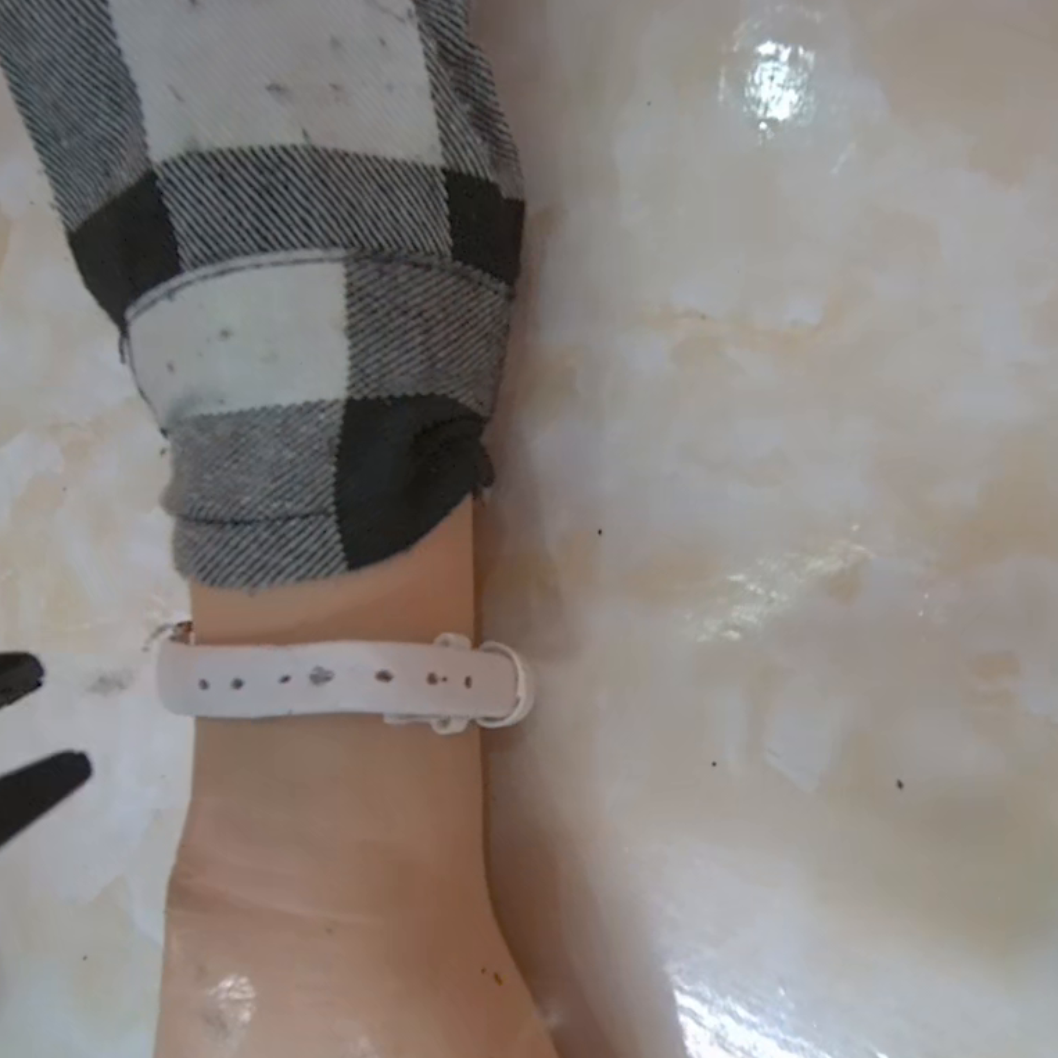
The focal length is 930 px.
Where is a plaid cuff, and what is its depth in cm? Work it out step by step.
Position in the image: (248, 76)
Edges: (66, 228), (502, 118)
Apparent span = √((502 - 66)² + (228 - 118)²) = 450 px
Real span ≈ 6.5 cm
Depth = focal length · real span / apparent span = 930 · 6.5 / 450 = 13.4 cm
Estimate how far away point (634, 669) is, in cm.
16.5
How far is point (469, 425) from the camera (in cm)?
14.7
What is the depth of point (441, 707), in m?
0.148
